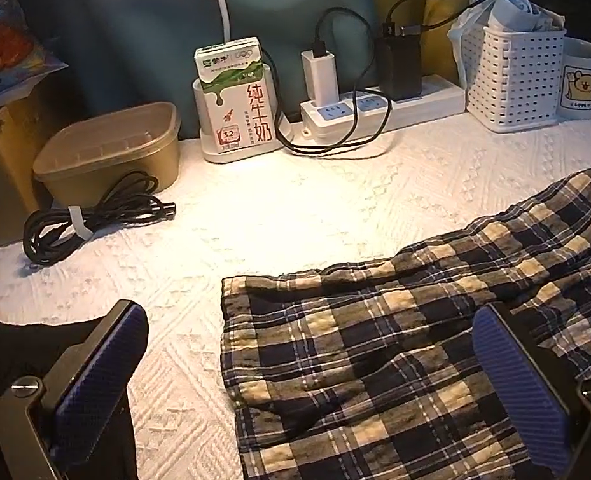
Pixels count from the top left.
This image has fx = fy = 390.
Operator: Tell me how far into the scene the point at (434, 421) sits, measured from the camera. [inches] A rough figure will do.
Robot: 7 inches
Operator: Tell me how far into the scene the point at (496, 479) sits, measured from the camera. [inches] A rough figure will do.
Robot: 5 inches
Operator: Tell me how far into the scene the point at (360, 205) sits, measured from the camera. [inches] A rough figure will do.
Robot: 13 inches
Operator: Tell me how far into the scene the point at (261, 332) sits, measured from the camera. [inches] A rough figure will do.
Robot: 9 inches
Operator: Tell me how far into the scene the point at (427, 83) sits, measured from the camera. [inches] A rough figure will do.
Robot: 17 inches
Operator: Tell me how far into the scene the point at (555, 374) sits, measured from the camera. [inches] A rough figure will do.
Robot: 3 inches
